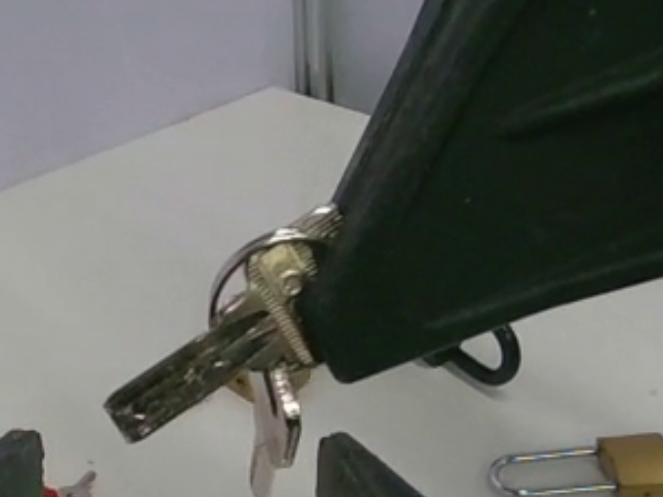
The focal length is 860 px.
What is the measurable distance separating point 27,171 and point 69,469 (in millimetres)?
335

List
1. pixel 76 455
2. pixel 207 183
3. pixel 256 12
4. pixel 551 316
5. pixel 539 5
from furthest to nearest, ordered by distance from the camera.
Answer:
pixel 256 12 → pixel 207 183 → pixel 551 316 → pixel 76 455 → pixel 539 5

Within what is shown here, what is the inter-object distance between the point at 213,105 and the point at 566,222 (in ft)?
2.200

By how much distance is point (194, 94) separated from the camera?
73.7 cm

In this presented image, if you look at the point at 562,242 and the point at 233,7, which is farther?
the point at 233,7

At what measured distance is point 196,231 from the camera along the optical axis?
1.865ft

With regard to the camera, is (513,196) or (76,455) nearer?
(513,196)

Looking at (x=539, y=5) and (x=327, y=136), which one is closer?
(x=539, y=5)

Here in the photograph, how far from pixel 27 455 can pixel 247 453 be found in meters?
0.264

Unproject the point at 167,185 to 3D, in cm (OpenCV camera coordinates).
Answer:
(-12.1, -4.6, 63.1)

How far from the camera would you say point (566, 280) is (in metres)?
0.113

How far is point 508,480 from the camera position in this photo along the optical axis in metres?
0.368

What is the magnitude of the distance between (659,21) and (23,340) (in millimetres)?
423

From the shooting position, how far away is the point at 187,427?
0.401m

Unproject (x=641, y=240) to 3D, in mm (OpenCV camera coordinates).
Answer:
(38, -1, 113)

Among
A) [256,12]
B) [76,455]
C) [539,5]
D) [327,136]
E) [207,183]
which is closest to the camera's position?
[539,5]

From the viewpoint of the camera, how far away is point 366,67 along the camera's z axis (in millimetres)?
792

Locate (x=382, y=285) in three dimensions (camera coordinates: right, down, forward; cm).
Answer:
(0.6, 0.5, 11.0)

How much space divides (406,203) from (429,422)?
30.8 centimetres

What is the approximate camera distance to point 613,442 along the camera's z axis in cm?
37.2

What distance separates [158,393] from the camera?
0.112 meters

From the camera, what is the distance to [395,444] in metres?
0.390
